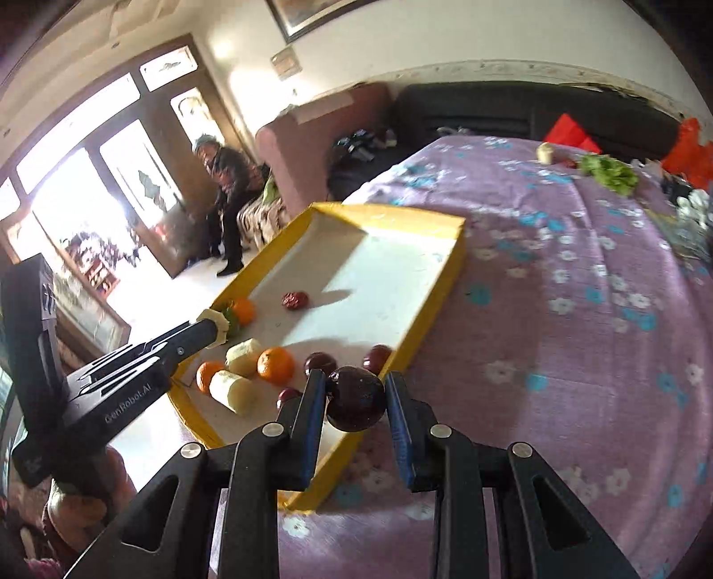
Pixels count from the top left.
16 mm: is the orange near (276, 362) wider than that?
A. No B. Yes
B
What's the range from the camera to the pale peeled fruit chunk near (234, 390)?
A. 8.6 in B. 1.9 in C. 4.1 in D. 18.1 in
A
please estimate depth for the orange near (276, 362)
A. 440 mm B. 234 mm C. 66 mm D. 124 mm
B
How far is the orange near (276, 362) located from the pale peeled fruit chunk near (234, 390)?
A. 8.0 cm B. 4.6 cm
B
